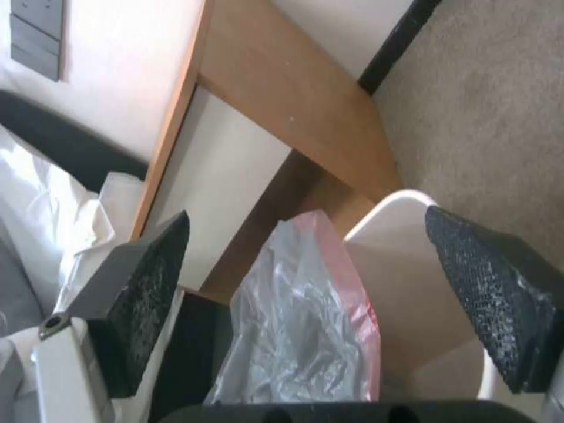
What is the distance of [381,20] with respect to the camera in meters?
0.66

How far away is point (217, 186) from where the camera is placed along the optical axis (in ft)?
1.51

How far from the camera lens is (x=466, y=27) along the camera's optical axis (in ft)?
1.82

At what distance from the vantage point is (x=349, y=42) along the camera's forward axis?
684 millimetres

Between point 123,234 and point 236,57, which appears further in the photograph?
point 123,234

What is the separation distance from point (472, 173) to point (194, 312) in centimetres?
64.0

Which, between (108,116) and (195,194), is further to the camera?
(108,116)

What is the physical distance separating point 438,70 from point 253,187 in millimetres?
434

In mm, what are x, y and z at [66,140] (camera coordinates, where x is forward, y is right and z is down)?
(742, -572, -139)

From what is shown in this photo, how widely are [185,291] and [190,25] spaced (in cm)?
46.7

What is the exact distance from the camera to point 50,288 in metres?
0.68

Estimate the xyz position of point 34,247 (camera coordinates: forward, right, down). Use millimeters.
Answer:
(663, -585, 64)

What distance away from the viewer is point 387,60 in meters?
0.70

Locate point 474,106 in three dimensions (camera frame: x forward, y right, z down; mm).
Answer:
(502, 340, -140)

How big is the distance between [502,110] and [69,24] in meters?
0.86

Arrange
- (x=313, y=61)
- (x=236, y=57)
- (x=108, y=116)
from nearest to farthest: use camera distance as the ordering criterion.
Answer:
(x=236, y=57)
(x=313, y=61)
(x=108, y=116)

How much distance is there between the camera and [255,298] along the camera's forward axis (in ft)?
1.10

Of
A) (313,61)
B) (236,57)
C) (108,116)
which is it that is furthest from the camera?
(108,116)

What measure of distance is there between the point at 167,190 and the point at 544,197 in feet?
1.80

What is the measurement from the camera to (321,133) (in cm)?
48.3

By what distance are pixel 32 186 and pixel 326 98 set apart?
0.70 meters

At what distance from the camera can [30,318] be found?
629mm
